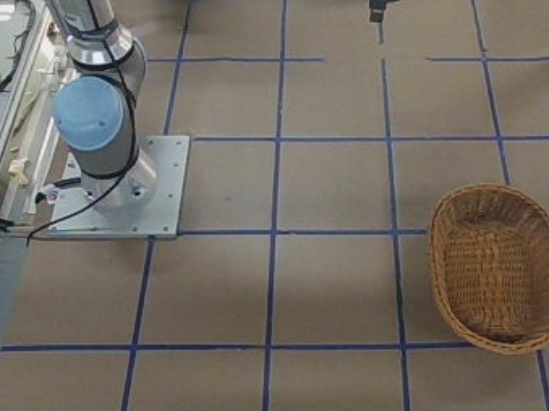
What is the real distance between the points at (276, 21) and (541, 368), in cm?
104.5
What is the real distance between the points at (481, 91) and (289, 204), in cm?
53.5
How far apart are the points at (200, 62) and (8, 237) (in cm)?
118.5
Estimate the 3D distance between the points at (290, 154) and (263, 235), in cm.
21.0
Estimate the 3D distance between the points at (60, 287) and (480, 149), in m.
0.897
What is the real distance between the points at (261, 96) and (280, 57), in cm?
13.5
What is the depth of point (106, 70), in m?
1.076
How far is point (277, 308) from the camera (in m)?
1.101
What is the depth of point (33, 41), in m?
2.421
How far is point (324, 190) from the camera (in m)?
1.231
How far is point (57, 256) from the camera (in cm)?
115.6
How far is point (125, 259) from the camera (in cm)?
115.5
